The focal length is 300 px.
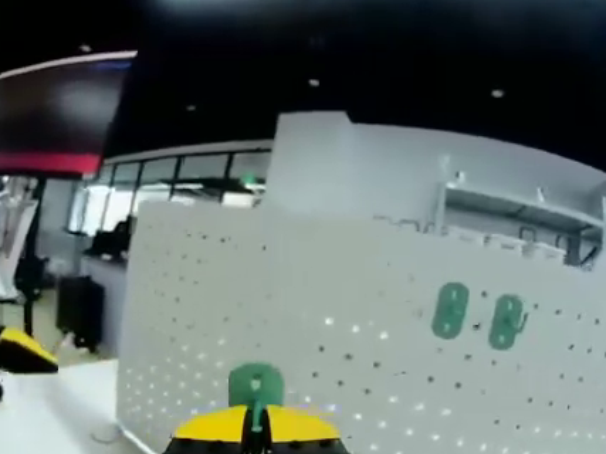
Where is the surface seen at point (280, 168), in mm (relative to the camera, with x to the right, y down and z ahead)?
(-223, -611, 3074)

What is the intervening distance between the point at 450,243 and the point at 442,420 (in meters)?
0.149

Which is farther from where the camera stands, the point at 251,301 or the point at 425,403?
the point at 251,301

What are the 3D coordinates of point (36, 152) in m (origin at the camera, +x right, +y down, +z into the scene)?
(-0.634, -0.216, 0.506)

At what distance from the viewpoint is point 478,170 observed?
2475 mm

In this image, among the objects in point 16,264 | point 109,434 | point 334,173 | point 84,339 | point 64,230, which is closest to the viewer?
point 109,434

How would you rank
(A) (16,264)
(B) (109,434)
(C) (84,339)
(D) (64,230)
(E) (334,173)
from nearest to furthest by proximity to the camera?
(B) (109,434) < (A) (16,264) < (C) (84,339) < (E) (334,173) < (D) (64,230)

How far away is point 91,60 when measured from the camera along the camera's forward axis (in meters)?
0.550

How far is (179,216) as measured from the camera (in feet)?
1.110

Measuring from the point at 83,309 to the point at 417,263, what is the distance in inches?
103.59

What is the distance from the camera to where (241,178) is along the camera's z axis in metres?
4.022

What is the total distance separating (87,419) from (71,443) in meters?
0.074

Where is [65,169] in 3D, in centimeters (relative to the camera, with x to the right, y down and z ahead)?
(-52.3, -15.3, 51.8)

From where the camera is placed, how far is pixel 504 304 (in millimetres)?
198

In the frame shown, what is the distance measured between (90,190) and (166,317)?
546.5 cm

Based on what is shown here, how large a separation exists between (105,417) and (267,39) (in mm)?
2709

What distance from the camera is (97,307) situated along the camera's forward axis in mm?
2059

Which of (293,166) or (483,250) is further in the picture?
(293,166)

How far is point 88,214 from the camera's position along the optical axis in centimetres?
426.0

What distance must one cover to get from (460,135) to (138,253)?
3.023 m

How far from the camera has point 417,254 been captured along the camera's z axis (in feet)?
0.766

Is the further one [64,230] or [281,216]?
[64,230]

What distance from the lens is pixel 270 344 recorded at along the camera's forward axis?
26.7 cm
